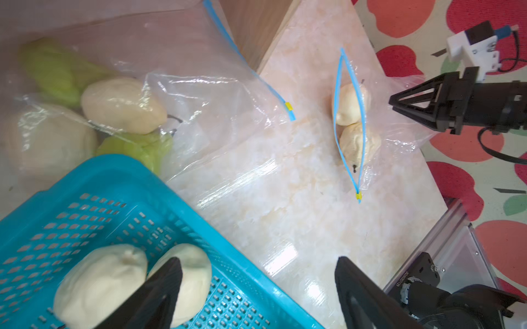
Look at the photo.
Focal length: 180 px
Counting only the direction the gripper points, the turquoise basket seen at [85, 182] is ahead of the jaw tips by 7.1 centimetres.
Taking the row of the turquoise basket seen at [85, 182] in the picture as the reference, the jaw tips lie below it.
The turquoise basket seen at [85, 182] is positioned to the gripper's left.
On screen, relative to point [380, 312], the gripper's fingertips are higher.
